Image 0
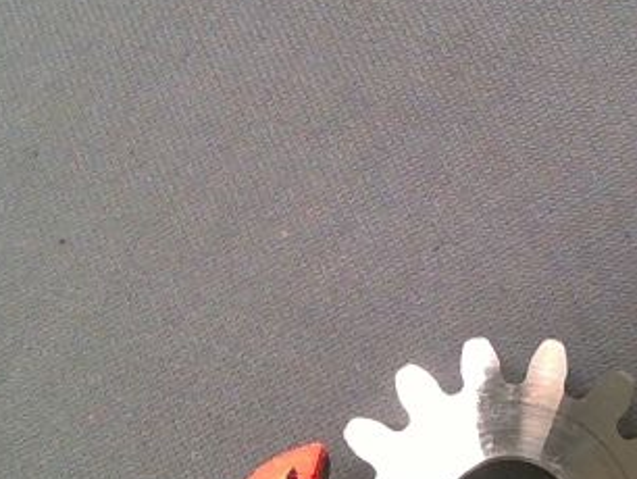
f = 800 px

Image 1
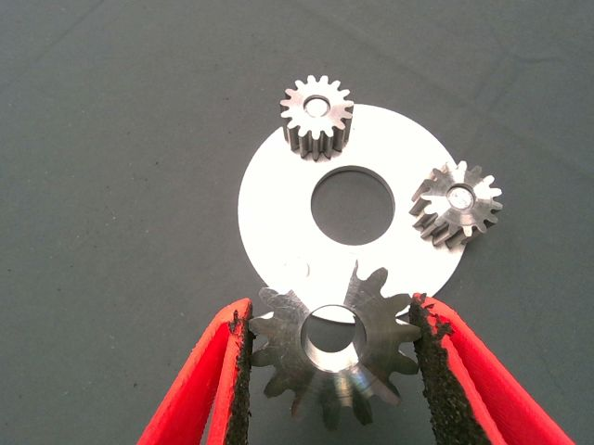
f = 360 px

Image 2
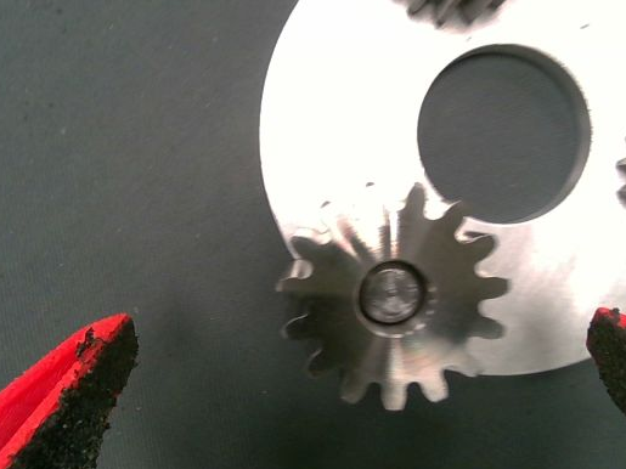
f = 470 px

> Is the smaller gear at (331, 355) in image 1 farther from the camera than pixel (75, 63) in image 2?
No.
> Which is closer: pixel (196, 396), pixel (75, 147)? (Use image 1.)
pixel (196, 396)
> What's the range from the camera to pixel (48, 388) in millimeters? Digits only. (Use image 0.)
125
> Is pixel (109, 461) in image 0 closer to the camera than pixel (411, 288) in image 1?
Yes.
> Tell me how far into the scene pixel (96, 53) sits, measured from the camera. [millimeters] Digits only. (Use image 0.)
135
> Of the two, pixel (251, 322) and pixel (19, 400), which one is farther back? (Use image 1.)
pixel (19, 400)
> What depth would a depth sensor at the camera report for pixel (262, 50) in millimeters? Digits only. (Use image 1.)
259
